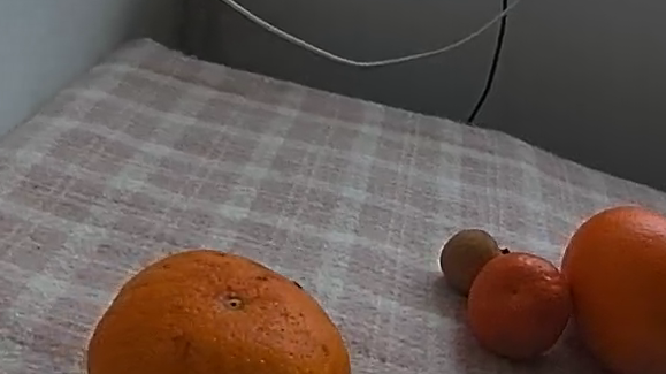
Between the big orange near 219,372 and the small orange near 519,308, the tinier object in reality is the small orange.
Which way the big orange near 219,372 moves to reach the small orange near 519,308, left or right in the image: right.
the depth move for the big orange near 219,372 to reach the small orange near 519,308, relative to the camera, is farther
